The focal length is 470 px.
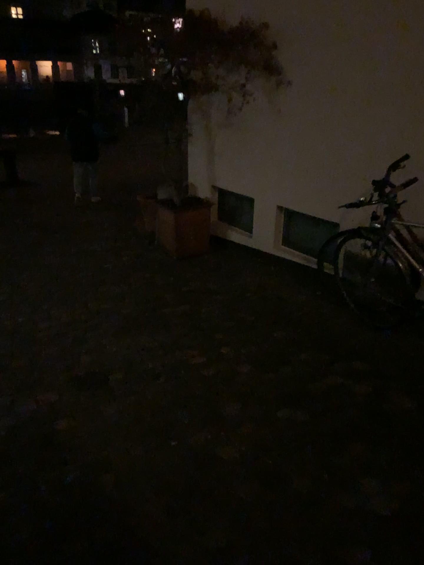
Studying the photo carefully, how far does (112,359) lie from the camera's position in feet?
9.27

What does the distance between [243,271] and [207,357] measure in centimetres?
174

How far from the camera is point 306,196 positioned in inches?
161

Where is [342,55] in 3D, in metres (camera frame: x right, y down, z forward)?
(0.97, -1.63, 3.44)

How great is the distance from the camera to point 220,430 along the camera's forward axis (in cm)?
216

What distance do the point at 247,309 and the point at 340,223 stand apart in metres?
1.06

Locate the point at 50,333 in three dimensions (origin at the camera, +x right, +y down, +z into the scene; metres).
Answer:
(-1.09, 0.39, 3.19)

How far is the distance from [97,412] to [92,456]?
33 cm

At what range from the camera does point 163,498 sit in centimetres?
176

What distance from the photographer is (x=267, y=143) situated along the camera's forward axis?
171 inches

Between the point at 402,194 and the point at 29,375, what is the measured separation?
253 centimetres

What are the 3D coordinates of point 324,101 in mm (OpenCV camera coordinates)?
(890, -1370, 3668)

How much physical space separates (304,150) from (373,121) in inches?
28.8

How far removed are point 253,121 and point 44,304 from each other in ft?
8.31

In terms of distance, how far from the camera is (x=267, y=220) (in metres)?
4.64

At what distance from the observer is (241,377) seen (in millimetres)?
2629

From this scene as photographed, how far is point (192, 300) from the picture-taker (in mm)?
3777

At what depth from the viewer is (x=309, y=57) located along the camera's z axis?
3711 millimetres
